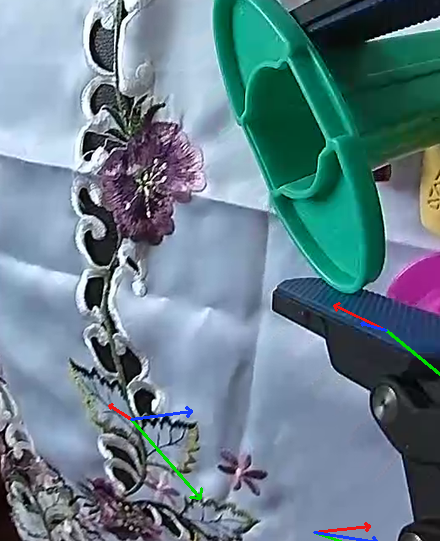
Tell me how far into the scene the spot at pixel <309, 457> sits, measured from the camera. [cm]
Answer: 22.6 cm
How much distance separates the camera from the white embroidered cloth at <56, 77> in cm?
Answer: 23.8 cm
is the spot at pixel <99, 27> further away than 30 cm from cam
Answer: No
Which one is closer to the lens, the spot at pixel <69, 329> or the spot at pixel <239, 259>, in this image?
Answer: The spot at pixel <239, 259>
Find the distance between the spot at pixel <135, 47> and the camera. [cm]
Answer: 20.9 cm
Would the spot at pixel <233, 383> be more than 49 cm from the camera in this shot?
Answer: No
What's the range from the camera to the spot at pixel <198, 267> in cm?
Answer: 22.8 cm
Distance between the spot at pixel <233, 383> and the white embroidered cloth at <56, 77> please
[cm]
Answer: 17.2 cm
